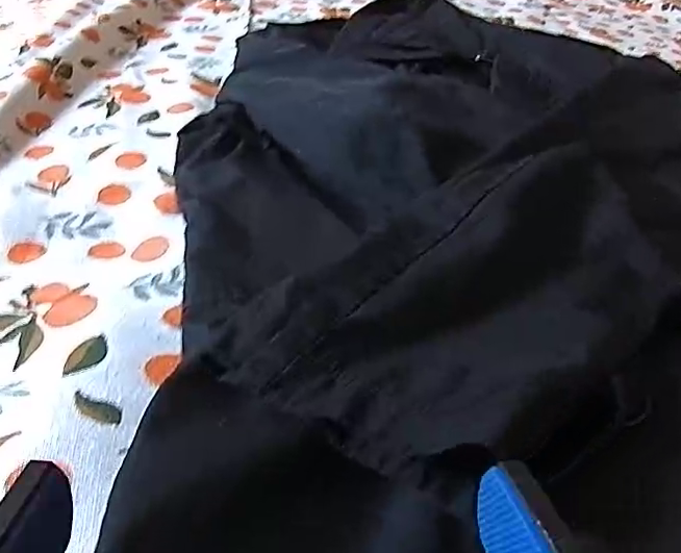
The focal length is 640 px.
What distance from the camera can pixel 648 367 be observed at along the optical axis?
0.225 m

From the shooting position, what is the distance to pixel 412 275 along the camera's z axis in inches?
8.30

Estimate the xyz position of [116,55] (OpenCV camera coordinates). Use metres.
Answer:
(-0.182, -0.186, 0.492)

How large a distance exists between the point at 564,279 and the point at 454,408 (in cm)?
8.4

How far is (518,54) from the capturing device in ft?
1.793

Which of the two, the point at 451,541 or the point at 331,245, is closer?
the point at 451,541

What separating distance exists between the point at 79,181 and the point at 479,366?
0.795 feet

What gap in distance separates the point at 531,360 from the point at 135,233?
0.189 m

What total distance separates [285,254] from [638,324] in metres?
0.142

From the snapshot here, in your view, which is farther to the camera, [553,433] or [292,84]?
[292,84]

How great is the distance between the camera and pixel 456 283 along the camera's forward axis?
21.4 cm

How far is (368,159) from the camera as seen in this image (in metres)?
0.311

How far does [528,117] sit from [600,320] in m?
0.263

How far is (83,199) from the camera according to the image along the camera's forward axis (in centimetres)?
31.6

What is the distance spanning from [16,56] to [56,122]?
0.173 meters

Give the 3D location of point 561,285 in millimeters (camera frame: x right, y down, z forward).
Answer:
(82, 3, 230)

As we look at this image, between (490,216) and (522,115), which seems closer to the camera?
(490,216)

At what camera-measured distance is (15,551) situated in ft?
0.249

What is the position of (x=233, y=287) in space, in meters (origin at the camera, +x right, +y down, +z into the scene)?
(-0.040, 0.004, 0.239)

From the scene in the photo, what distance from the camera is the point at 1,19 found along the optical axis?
0.612m

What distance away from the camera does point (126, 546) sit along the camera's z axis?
134 millimetres

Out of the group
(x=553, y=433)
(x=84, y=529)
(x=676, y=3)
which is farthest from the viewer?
(x=676, y=3)

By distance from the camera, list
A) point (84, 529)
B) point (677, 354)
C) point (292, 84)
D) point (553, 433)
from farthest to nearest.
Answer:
point (292, 84) > point (677, 354) > point (553, 433) > point (84, 529)
